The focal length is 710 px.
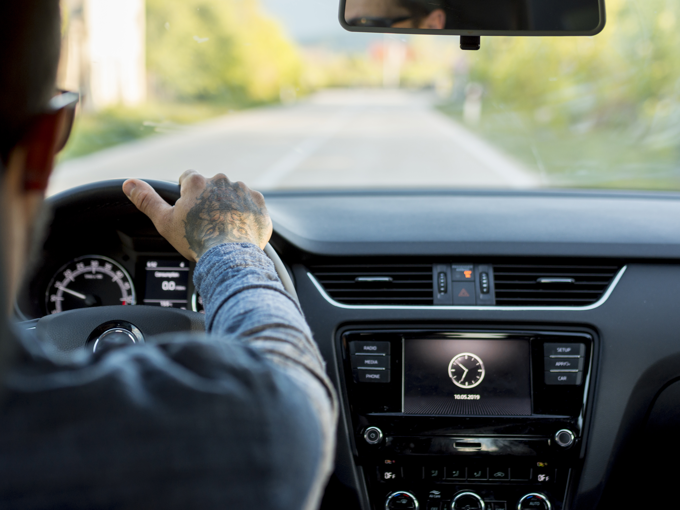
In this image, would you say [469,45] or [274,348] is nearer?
[274,348]

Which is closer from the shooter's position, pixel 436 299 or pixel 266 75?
pixel 436 299

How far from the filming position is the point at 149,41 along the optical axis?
504 centimetres

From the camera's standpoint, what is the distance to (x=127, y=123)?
17.9ft

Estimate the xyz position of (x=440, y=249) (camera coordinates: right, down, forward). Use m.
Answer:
(0.38, -0.02, 2.70)

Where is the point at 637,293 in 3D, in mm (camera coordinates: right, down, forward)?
(1125, 147, 2706)

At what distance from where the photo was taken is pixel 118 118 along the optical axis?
20.6 ft

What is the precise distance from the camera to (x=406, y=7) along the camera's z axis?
216cm

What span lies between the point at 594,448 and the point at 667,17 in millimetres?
4793

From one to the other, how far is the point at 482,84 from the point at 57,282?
13.0 feet

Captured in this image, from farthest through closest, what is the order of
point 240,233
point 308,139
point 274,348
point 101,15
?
point 101,15, point 308,139, point 240,233, point 274,348

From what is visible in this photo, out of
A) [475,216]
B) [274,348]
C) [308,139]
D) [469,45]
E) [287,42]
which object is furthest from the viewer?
[308,139]

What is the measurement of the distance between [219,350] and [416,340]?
1.75 metres

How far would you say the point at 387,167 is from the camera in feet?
24.7

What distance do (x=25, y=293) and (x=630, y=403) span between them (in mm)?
2261

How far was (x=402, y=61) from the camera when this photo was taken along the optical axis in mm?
4201

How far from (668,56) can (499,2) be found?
649 cm

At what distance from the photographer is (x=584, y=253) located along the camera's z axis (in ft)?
8.85

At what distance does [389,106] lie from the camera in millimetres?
8438

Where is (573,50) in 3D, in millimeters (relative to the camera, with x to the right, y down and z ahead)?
(1774, -1558, 5431)

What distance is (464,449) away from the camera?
2.65 m

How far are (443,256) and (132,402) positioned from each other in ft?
6.45

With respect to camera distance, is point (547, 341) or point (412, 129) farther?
point (412, 129)
